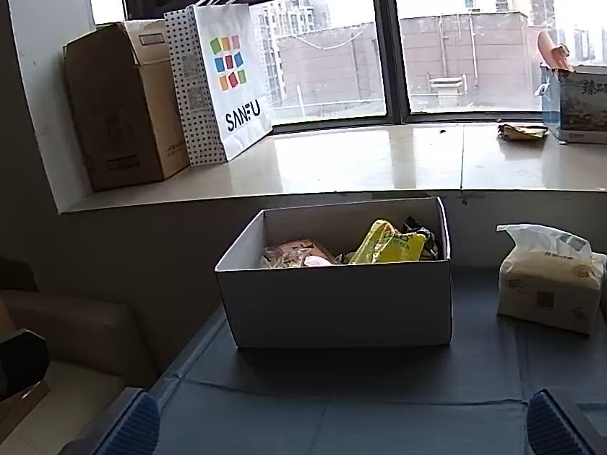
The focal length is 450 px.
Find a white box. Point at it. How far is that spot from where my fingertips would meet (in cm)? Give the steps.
Where the fingertips would meet: at (340, 387), depth ≈ 12.9 cm
White box: at (344, 305), depth ≈ 53.8 cm
Ahead = object depth - fingertip depth = 53.8 - 12.9 = 40.9 cm
Right of the fingertips ≈ 0.8 cm
Down from the fingertips ≈ 1.2 cm
Straight-line distance = √(ahead² + right² + down²) = √(40.9² + 0.8² + 1.2²) = 40.9 cm
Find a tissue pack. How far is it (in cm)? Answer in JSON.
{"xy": [553, 275], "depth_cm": 50.5}
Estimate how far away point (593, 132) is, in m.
0.81
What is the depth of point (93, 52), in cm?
84.0
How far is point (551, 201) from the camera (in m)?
0.62
